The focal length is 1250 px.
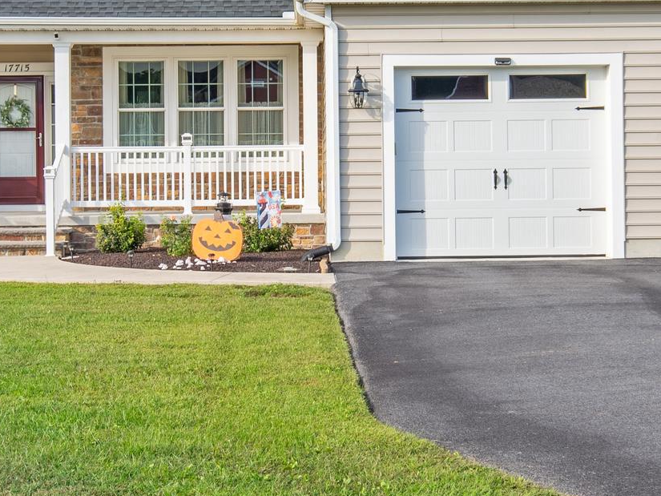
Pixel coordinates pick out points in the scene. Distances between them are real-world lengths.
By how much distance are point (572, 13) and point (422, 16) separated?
178 cm

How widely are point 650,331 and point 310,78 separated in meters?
8.25

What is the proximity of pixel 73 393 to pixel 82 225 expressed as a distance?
9.08 metres

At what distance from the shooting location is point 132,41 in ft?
55.0

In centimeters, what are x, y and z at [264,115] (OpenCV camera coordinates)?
(-94, -190, 1788)

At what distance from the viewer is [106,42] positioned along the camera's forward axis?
16618 mm

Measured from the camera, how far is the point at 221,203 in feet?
50.5

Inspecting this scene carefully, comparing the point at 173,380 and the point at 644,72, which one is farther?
the point at 644,72

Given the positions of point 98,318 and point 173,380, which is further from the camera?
point 98,318

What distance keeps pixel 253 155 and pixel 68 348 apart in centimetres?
803

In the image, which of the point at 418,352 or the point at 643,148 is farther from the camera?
the point at 643,148

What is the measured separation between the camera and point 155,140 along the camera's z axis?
1788cm

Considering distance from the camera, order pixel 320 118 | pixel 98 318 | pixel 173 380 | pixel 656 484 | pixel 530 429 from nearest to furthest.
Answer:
pixel 656 484 < pixel 530 429 < pixel 173 380 < pixel 98 318 < pixel 320 118

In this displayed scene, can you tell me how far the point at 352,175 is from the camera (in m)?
14.6

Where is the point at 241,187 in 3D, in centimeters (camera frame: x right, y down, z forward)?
(-119, -81, 1674)

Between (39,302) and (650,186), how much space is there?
7.25 metres

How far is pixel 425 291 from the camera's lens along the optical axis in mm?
12194

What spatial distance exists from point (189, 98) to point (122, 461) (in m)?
12.5

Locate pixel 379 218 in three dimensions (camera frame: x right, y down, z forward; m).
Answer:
(0.58, -0.35, 14.74)

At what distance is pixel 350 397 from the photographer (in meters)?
7.48

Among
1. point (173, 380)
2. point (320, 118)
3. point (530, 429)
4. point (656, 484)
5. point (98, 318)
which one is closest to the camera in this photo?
point (656, 484)

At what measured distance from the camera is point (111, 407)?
7.13 meters

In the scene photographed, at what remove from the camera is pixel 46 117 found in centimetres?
1861
